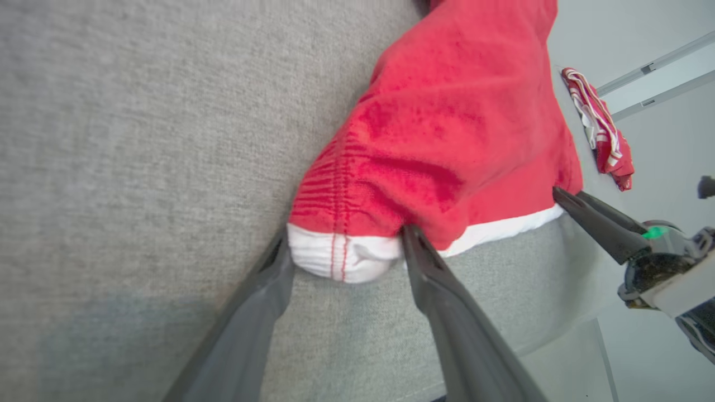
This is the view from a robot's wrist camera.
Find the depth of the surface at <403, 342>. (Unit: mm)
129 millimetres
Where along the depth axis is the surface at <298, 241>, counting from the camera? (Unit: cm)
9.3 centimetres
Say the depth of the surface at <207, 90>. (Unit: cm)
9.2 centimetres
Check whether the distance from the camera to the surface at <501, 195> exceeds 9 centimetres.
yes
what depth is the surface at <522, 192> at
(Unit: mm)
199 millimetres
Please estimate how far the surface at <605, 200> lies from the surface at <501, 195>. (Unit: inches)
12.7 inches
